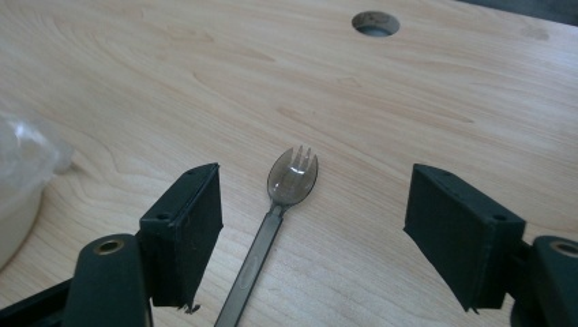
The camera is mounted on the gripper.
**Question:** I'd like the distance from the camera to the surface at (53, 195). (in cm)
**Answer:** 20.2 cm.

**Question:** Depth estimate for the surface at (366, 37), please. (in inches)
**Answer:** 11.4 in.

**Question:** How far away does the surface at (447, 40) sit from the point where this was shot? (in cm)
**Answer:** 28.4 cm.

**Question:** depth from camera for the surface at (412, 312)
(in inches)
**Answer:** 6.1 in.

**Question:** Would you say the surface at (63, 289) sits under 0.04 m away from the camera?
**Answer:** No.

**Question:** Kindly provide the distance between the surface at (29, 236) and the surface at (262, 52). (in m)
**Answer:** 0.226 m.

